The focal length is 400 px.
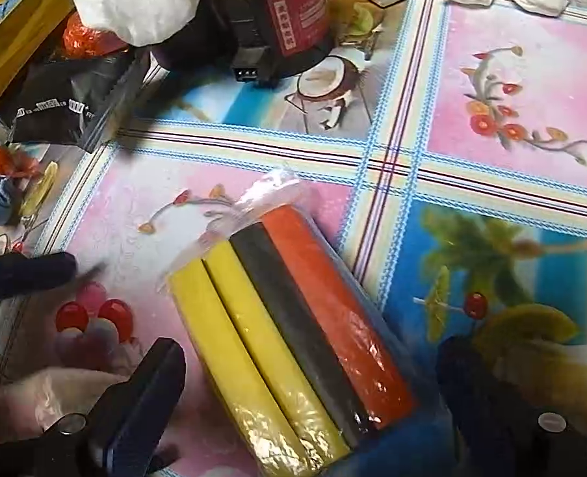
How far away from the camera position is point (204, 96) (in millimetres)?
214

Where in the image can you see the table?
(565,104)

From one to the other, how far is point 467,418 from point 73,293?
0.178 metres

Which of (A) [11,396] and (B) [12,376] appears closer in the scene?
(A) [11,396]

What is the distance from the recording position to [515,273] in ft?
0.440

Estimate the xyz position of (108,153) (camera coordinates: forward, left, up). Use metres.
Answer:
(0.215, 0.107, 0.049)

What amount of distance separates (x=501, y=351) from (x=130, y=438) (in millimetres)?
118

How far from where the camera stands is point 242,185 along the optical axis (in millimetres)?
182

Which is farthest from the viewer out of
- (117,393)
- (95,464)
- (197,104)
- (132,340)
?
(197,104)

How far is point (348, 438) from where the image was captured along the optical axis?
10.7cm

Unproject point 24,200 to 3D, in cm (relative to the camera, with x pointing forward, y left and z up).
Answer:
(21.8, 17.2, 2.4)

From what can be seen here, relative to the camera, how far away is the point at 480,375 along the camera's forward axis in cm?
9.1

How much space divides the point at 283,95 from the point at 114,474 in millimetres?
183

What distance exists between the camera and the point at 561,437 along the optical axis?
0.065 metres

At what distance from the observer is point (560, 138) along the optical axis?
15.5cm

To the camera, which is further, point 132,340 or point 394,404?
point 132,340

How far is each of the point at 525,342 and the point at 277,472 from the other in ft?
0.307

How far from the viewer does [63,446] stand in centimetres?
6.9
